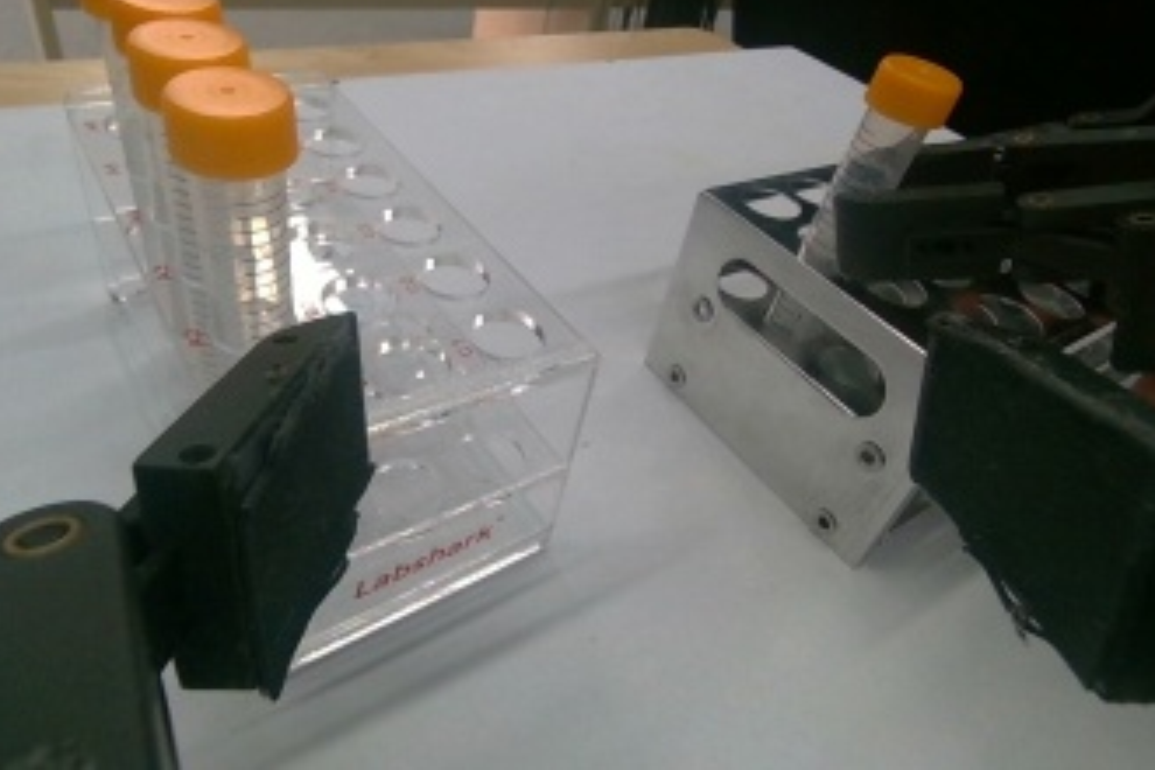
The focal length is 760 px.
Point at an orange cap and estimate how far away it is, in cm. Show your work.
Pixel: (225, 103)
Endpoints: (166, 124), (295, 124)
Size in pixels = 295 − 166 = 129 px
Physical size ≈ 2.0 cm
Depth = focal length × physical size / size in pixels = 760 × 2.0 / 129 = 11.8 cm
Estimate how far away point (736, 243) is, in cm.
23.1
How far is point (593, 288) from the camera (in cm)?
31.4
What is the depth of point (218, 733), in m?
0.16
